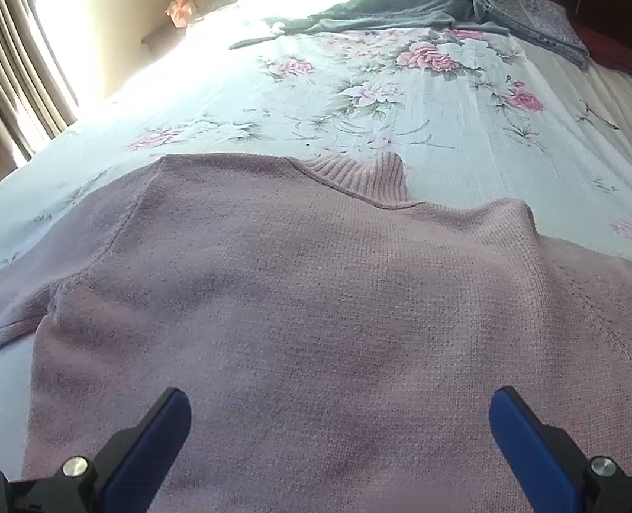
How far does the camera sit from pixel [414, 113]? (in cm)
61.0 cm

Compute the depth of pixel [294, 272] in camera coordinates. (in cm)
23.7 cm

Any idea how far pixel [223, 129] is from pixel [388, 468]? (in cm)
53.0 cm

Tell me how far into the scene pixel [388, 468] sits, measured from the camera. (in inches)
6.4 in

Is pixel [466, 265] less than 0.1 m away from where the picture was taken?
No

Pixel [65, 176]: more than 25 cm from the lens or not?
Yes

